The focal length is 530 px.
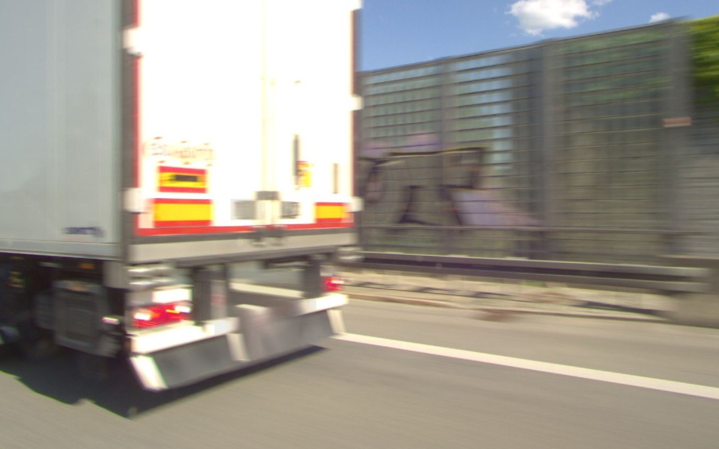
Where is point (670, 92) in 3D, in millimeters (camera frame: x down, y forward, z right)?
(-2064, 8166, 5079)

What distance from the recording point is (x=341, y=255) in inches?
166

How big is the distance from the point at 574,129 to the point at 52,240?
7.66 m

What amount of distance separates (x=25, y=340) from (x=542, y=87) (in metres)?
8.14

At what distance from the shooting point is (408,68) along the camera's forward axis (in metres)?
5.30

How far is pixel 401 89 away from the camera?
10845 mm

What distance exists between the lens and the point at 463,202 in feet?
32.6

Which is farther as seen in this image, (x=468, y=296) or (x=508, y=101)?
(x=508, y=101)

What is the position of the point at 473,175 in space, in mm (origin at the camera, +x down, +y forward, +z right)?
(-901, 9862, 2177)

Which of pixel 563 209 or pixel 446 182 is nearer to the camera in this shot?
pixel 563 209

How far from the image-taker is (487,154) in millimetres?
9633

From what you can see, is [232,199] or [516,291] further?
[516,291]

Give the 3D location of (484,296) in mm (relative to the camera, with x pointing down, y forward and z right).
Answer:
(1156, 8653, 2096)

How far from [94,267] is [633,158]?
764 centimetres

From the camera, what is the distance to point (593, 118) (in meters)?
8.98

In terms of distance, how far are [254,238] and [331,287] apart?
45.4 inches

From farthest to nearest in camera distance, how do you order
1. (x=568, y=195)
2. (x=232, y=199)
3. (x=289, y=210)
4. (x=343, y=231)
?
(x=568, y=195), (x=343, y=231), (x=289, y=210), (x=232, y=199)

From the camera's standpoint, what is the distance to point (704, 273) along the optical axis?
21.4 feet

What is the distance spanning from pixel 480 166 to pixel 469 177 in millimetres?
297

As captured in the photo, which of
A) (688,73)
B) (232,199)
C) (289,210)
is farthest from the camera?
(688,73)

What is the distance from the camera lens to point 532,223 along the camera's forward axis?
30.3ft

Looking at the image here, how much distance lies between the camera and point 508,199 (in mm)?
9395

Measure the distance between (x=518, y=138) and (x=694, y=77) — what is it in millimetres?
2928
